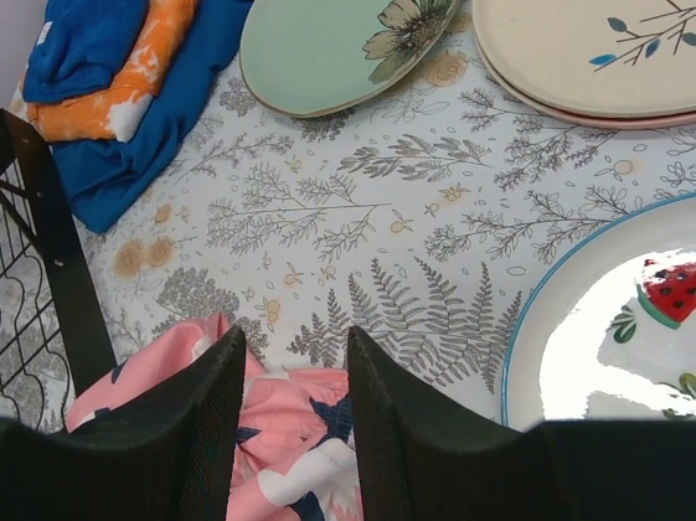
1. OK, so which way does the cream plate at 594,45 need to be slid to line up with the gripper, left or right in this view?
left
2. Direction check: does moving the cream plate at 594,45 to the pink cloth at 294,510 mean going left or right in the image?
left
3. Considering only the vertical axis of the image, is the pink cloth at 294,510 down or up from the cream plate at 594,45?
down
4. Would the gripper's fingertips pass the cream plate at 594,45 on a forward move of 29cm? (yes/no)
yes
